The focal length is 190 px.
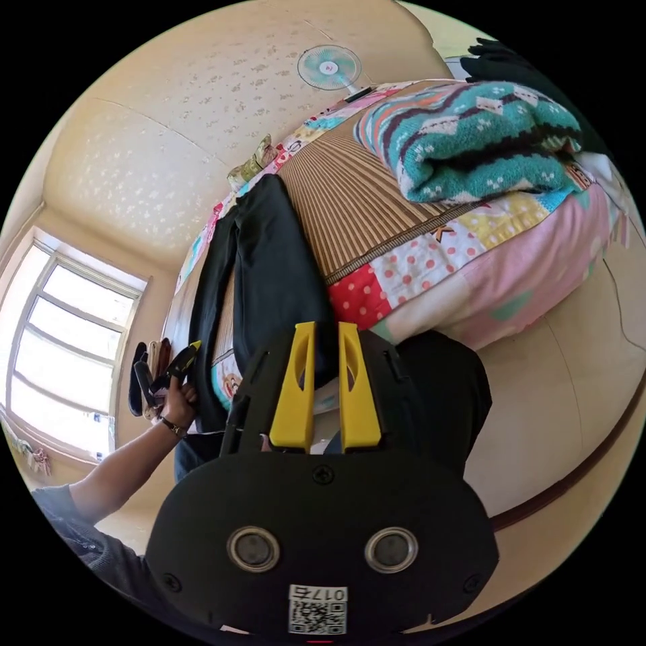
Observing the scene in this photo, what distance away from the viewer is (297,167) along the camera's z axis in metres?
0.587

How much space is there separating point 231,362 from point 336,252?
30.8 centimetres

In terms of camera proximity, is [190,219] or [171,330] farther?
[190,219]

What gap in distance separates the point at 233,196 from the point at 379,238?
1.497 meters

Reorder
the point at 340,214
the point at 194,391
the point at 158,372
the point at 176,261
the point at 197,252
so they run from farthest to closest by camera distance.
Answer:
the point at 176,261 > the point at 197,252 > the point at 158,372 > the point at 194,391 > the point at 340,214

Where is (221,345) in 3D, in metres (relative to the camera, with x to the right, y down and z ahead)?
(-0.251, 0.044, 0.438)

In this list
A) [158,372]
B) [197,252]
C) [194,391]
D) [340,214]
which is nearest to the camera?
[340,214]

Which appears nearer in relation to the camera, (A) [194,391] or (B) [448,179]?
(B) [448,179]

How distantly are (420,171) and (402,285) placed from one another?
5.38 inches

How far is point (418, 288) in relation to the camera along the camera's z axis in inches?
7.74

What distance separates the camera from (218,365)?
1.378 feet

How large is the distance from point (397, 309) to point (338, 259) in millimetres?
125

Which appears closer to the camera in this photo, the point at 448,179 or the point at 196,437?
the point at 448,179

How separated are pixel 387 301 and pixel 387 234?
103mm

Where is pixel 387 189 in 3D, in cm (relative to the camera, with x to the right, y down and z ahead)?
(11.9, -24.5, 27.1)

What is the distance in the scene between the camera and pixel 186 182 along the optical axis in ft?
3.700

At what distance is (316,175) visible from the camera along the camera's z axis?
456 mm

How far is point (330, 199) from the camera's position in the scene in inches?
14.21

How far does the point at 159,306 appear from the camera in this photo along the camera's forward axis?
1.601 meters

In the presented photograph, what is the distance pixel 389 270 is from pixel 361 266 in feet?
0.137

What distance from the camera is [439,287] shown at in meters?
0.185

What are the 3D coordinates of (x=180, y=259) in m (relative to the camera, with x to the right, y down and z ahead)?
(-1.635, -0.794, 1.759)

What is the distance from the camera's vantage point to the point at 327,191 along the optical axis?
0.382 meters
